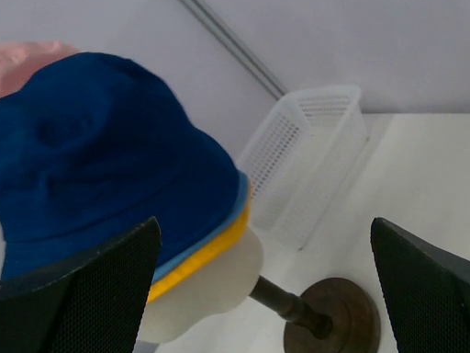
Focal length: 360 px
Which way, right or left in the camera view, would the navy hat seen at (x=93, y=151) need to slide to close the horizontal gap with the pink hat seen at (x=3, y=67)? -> left
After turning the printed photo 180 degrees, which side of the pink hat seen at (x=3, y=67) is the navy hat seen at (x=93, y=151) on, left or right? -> left
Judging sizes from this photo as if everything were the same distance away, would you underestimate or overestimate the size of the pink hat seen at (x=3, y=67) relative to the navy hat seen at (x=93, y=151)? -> underestimate
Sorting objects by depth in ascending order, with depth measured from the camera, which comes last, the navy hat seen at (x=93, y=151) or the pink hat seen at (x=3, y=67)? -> the pink hat
